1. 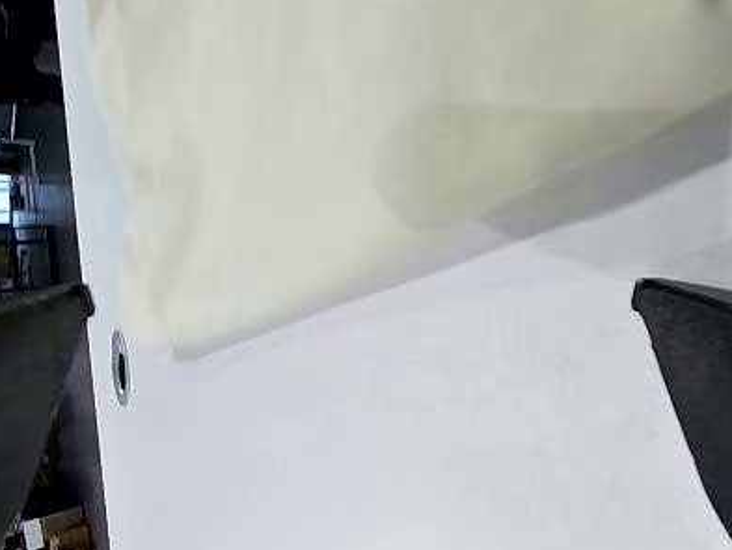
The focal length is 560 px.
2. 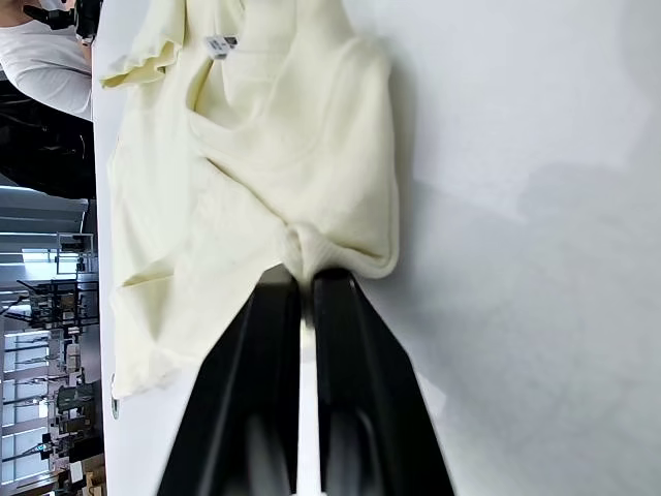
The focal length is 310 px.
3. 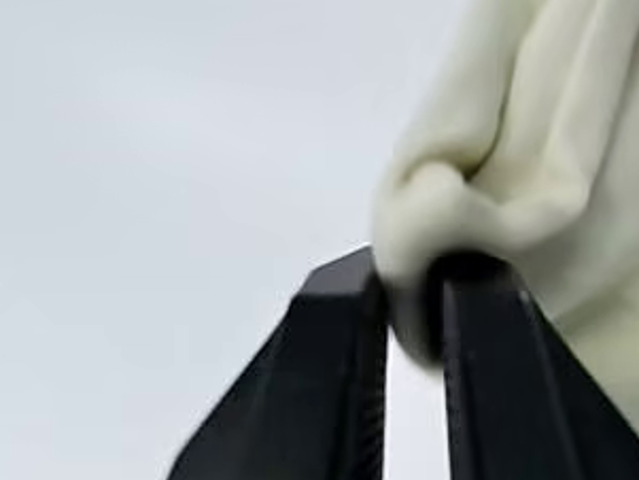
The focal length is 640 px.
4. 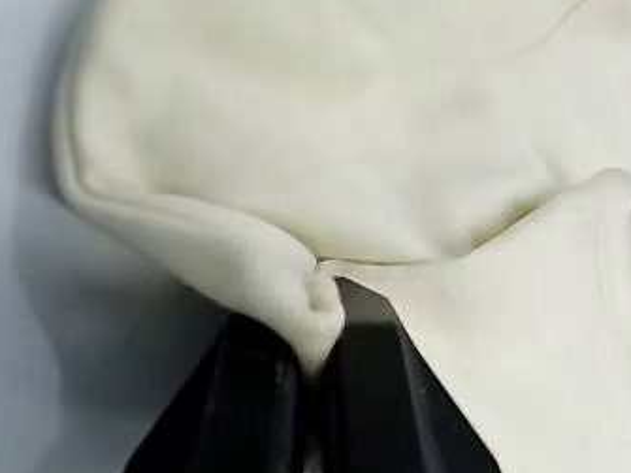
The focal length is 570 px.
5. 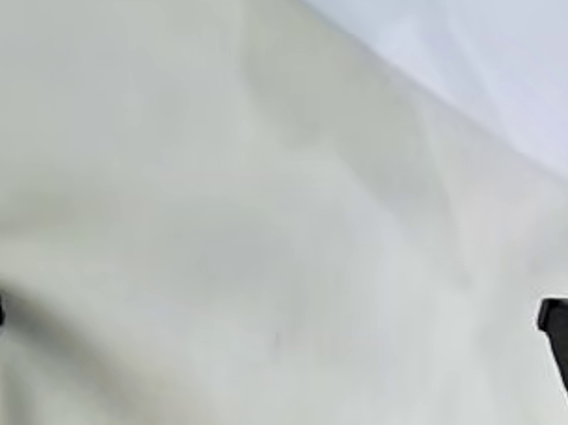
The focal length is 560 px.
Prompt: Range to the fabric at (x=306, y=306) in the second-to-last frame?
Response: The camera is 7.2 centimeters from the fabric at (x=306, y=306) in the second-to-last frame.

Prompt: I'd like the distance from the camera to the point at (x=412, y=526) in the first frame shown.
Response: Its depth is about 16.2 centimeters.

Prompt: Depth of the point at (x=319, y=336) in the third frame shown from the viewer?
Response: Maybe 7.1 centimeters.

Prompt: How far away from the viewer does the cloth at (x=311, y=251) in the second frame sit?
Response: It's roughly 8.1 centimeters from the lens.

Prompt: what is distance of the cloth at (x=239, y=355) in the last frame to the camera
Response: I'd estimate 11.4 centimeters.

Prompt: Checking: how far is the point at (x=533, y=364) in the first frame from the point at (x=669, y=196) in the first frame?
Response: My estimate is 4.6 centimeters.

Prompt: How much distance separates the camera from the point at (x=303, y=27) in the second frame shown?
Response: The camera is 10.2 centimeters from the point at (x=303, y=27) in the second frame shown.

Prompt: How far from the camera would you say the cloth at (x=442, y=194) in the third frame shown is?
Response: It's roughly 8.4 centimeters from the lens.

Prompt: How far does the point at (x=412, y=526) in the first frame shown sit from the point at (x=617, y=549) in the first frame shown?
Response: Best guess: 6.9 centimeters.

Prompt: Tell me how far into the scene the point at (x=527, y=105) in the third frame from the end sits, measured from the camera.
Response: It's about 11.0 centimeters away.

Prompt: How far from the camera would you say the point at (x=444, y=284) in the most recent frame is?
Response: Its depth is about 15.9 centimeters.

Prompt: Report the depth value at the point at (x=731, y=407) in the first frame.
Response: It's 6.9 centimeters away.

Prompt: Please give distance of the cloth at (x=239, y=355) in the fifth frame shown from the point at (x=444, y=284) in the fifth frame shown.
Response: Around 7.2 centimeters.

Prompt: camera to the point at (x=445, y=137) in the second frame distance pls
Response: Estimated at 8.1 centimeters.

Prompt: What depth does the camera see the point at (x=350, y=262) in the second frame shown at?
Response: It's 8.4 centimeters away.

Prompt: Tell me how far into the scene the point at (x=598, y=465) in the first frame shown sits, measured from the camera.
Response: Maybe 10.9 centimeters.

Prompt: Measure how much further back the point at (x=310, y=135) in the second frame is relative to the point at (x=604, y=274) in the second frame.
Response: It's 4.2 centimeters farther away.

